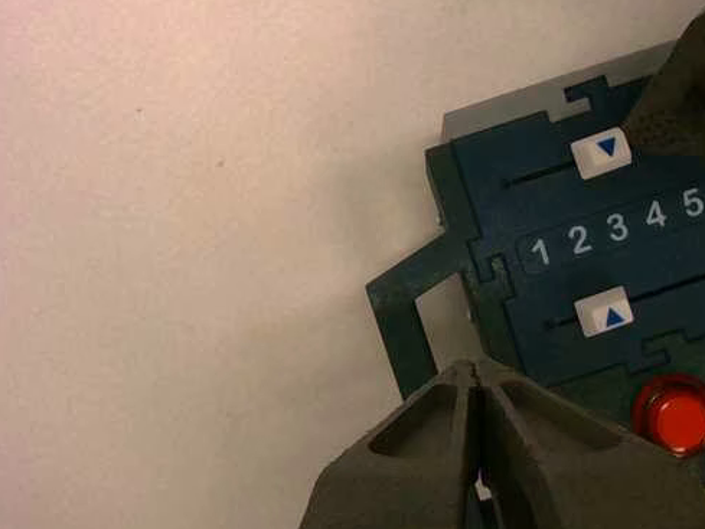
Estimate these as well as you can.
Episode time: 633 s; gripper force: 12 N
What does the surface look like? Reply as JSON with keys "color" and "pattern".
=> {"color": "pale beige", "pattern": "plain"}
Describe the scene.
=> A dark blue-green device with two white sliders, printed numbers and a round red button sits on a plain pale surface. Dark gripper fingers reach in from the bottom, and another dark part shows at the upper right.
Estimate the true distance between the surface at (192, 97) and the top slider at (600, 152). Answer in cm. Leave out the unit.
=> 20.7
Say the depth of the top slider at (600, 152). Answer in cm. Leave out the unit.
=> 22.0
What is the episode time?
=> The episode time is 633 s.
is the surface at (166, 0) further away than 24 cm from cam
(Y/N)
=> Y
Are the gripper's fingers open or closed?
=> Closed, or nearly so
